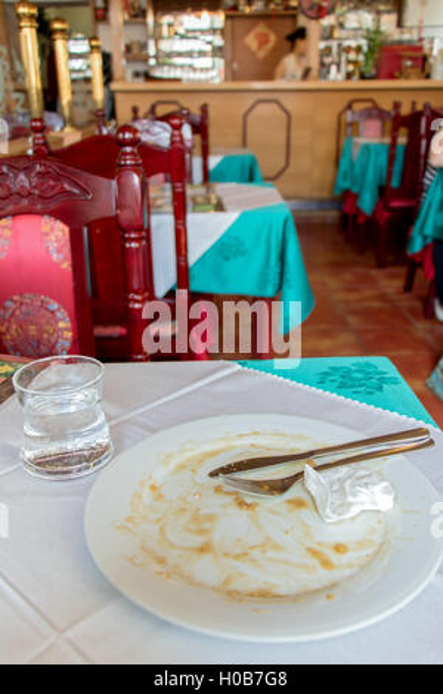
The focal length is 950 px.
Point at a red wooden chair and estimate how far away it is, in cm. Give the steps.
Position in the image: (110, 232)
Edges: (118, 356), (133, 129)
Size in pixels = √((133 - 118)² + (356 - 129)²) = 227 px
Physical size ≈ 36.4 cm
Depth = focal length × physical size / size in pixels = 950 × 36.4 / 227 = 152.3 cm
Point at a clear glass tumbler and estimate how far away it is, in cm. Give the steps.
Position in the image: (62, 417)
Edges: (56, 358), (68, 479)
Size in pixels = √((68 - 56)² + (479 - 358)²) = 122 px
Physical size ≈ 8.9 cm
Depth = focal length × physical size / size in pixels = 950 × 8.9 / 122 = 69.3 cm
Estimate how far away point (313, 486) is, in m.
0.631
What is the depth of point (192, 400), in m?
0.785
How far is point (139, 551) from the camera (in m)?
0.590
